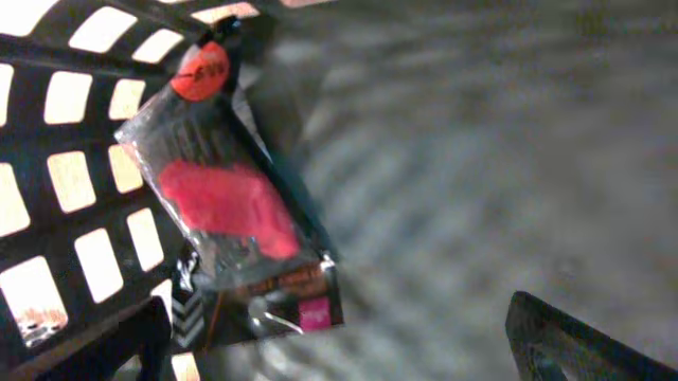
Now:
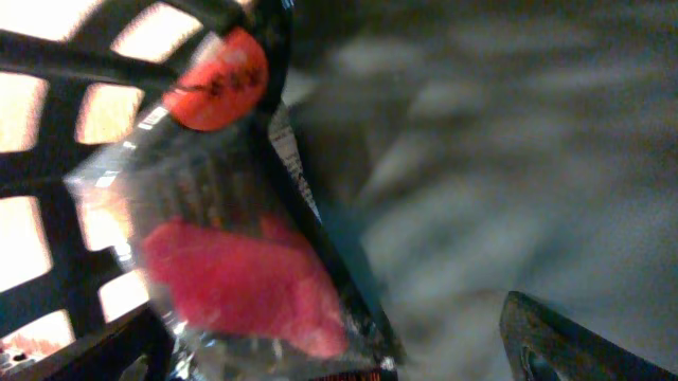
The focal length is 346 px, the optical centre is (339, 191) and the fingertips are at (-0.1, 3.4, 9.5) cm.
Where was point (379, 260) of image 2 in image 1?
[314, 188]
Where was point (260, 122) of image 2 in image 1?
[226, 97]
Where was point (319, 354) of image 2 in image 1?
[278, 248]
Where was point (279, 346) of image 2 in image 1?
[251, 243]
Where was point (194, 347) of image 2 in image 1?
[196, 243]
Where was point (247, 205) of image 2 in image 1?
[223, 151]
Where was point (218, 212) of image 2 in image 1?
[204, 155]
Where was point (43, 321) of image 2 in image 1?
[94, 233]
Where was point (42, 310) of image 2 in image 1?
[91, 227]
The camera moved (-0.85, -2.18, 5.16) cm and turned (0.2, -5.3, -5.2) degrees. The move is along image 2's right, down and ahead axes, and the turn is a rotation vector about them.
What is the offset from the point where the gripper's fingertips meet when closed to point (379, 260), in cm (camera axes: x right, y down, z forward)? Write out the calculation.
In image 1: (314, 188)
Lens distortion: small
Corrected for the turn = (314, 188) rotated by (-0.2, 5.3, 5.2) degrees = (346, 188)
Disparity in y = 188 - 260 = -72 px
Pixels from centre = 188 - 191 = -3 px
Depth = (focal length * move down - pixels from centre * move ahead) / disparity = (346 * (-2.18) - (-3) * 5.16) / (-72) = (-754.28 - (-15.48)) / (-72) = -738.8 / (-72) = 10.3 cm
Right of the camera = (x - centre x) * depth / focal length = (379 - 339) * 10.3 / 346 = 1.2 cm
Down from the camera = (y - centre y) * depth / focal length = (260 - 191) * 10.3 / 346 = 2.1 cm
Offset = (right, down, depth) - fingertips = (1.2, 2.1, 10.3) - (-0.1, 3.4, 9.5) = (1.3, -1.3, 0.8) cm
Between the fingers? maybe
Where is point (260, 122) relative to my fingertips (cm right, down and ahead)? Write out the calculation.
In image 1: (226, 97)
Lens distortion: small
Corrected for the turn = (226, 97) rotated by (-0.2, 5.3, 5.2) degrees = (269, 92)
Disparity in y = 92 - 122 = -30 px
Pixels from centre = 92 - 191 = -99 px
Depth = (focal length * move down - pixels from centre * move ahead) / disparity = (346 * (-2.18) - (-99) * 5.16) / (-30) = (-754.28 - (-510.84)) / (-30) = -243.44 / (-30) = 8.1 cm
Right of the camera = (x - centre x) * depth / focal length = (260 - 339) * 8.1 / 346 = -1.8 cm
Down from the camera = (y - centre y) * depth / focal length = (122 - 191) * 8.1 / 346 = -1.6 cm
Offset = (right, down, depth) - fingertips = (-1.8, -1.6, 8.1) - (-0.1, 3.4, 9.5) = (-1.7, -5.0, -1.4) cm
Between the fingers? no
